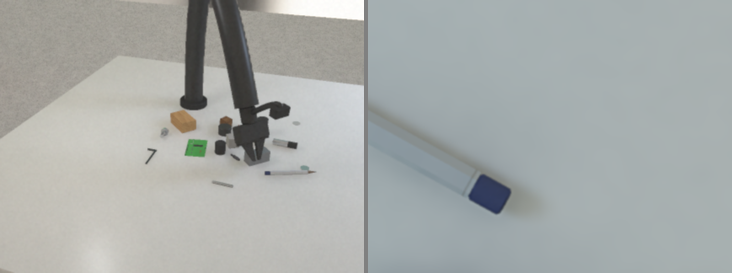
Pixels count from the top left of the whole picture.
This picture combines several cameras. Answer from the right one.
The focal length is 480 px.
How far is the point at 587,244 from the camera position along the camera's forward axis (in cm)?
17.6

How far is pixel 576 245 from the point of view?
0.17 metres

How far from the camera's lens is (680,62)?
0.18 metres

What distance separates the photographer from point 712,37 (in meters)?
0.18

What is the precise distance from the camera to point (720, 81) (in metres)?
0.18

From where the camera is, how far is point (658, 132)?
0.580 feet

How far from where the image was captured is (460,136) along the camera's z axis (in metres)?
0.17
